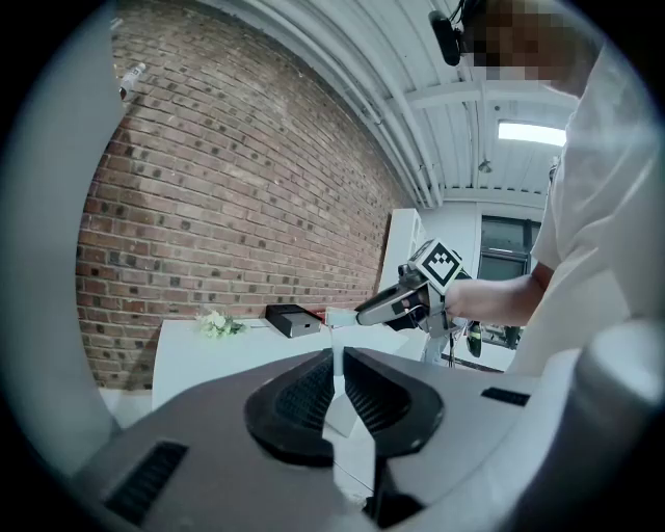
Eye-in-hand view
1. Which of the two, the spot at pixel column 275, row 256 or the spot at pixel column 455, row 187, is further from the camera?
spot at pixel column 455, row 187
2. Which is farther away in this picture, the tape at column 338, row 362 or the spot at pixel column 347, row 203?
spot at pixel column 347, row 203
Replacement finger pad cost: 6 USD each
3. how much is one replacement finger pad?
One replacement finger pad costs 6 USD.
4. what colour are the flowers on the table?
White with green leaves
5. Is the spot at pixel column 446, row 219 further away from the camera than the spot at pixel column 235, row 138?
Yes.
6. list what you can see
A white table with white flowers and a dark box, a person in a white shirt holding a gripper with a square black-and-white marker, a brick wall, and a lit ceiling light.
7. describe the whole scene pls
A fisheye view past a gripper's dark ribbed fingers shows a white table against a brick wall. A person in a white shirt stands on the right, with another gripper carrying a black-and-white marker at their hand. The ceiling is white with exposed pipes and a bright light.
